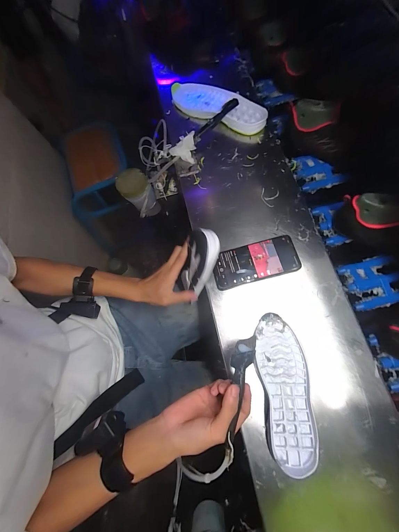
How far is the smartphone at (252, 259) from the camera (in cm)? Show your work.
Edges: (213, 273), (296, 251)
True span across the view ≈ 16.3 cm
Span in the image = √((296 - 213)² + (273 - 251)²) = 86 px
Focal length ≈ 220 px
Depth = focal length · true span / span in the image = 220 · 16.3 / 86 = 41.7 cm
